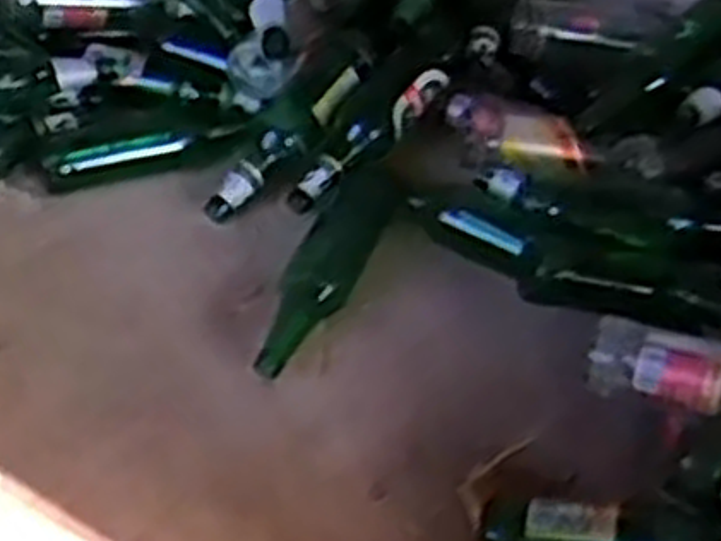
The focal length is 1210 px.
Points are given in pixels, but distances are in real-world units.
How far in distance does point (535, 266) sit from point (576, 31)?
27.5 centimetres

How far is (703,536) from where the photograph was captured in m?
0.937

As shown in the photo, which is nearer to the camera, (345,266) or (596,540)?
(596,540)

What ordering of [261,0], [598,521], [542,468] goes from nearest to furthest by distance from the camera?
1. [598,521]
2. [542,468]
3. [261,0]

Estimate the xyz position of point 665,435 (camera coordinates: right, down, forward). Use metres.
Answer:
(0.254, 0.138, 1.018)

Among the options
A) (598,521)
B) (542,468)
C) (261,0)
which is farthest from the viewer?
(261,0)

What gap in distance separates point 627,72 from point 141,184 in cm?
50.1

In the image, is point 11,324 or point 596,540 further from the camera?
point 11,324

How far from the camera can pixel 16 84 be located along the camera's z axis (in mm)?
1214

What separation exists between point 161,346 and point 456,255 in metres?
0.289

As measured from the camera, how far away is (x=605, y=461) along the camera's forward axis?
3.513 ft

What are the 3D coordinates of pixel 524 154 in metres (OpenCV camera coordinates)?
(0.157, -0.110, 1.163)

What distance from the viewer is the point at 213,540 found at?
0.986 metres

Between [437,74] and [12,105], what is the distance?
430 millimetres

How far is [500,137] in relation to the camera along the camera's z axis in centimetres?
117.4

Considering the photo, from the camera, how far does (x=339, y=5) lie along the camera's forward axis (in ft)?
4.188

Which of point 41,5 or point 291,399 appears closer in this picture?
point 291,399

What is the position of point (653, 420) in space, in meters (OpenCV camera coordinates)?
(0.248, 0.127, 1.034)

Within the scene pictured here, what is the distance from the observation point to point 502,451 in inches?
41.33

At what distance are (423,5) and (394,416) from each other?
435 millimetres

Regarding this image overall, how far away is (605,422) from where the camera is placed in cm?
106.4

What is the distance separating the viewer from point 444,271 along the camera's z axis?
3.767 ft

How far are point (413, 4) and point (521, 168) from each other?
22.1 centimetres
